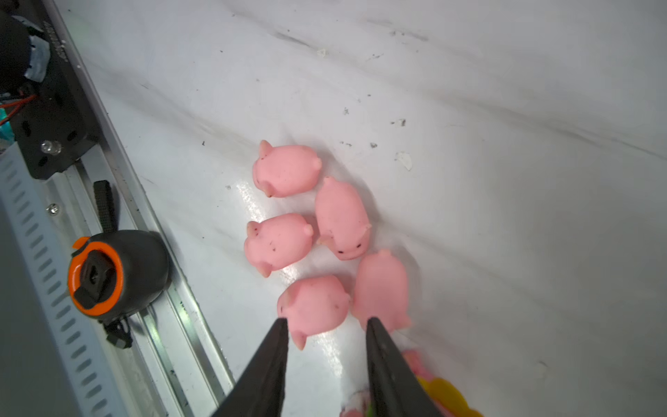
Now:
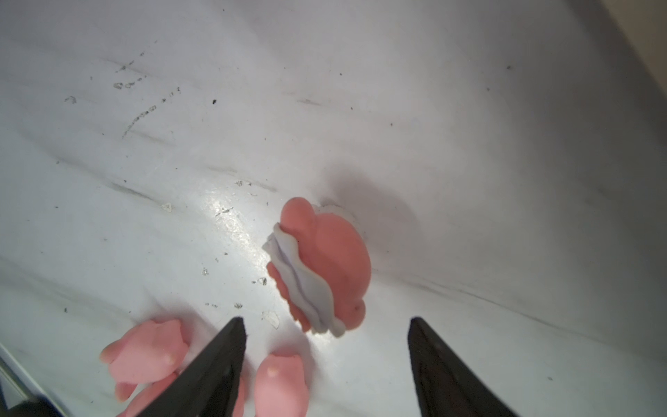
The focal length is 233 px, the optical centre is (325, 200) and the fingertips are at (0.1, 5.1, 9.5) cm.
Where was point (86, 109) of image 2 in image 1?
out of view
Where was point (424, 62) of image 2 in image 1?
out of view
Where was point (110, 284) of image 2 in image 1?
[252, 120]
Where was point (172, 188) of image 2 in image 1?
[330, 37]
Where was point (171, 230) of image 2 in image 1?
[321, 73]
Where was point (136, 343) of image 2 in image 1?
[286, 147]
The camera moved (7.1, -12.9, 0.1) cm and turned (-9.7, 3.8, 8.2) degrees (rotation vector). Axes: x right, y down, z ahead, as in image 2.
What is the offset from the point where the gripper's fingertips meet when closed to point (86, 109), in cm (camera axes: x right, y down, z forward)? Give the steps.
In image 1: out of view, so can't triangulate
Depth ≈ 14.6 cm
Right of the camera ≈ -15.1 cm
Down from the camera ≈ -5.2 cm
Offset = (right, down, depth) - fingertips = (-15.1, -5.2, 14.6) - (0.1, 5.1, 9.5) = (-15.2, -10.3, 5.1) cm
Between the fingers? no
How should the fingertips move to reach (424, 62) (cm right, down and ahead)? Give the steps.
In image 1: out of view, so can't triangulate
Depth ≈ 12.4 cm
Right of the camera ≈ 5.3 cm
Down from the camera ≈ -6.8 cm
Offset = (right, down, depth) - fingertips = (5.3, -6.8, 12.4) - (0.1, 5.1, 9.5) = (5.2, -11.9, 2.9) cm
Between the fingers? no
